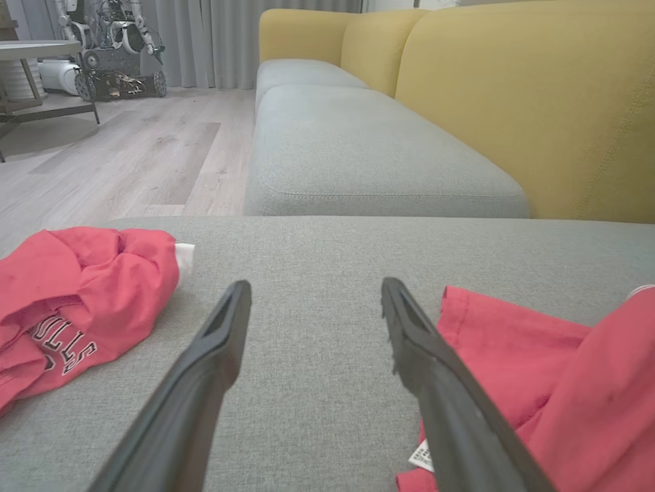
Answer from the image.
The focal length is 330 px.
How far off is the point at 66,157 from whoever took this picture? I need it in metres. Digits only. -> 1.544
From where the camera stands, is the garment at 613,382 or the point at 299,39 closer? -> garment at 613,382
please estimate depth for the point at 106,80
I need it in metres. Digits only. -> 2.592
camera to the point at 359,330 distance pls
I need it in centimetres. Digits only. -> 26.1
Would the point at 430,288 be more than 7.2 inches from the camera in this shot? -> Yes.
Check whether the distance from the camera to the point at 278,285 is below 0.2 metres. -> No.
